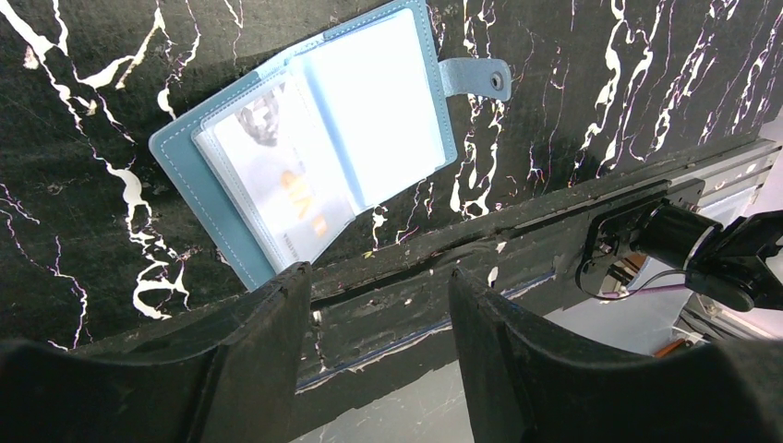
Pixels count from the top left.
> How far would the fingers have to move in a straight line to touch the blue card holder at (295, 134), in millimetres?
Roughly 85 mm.
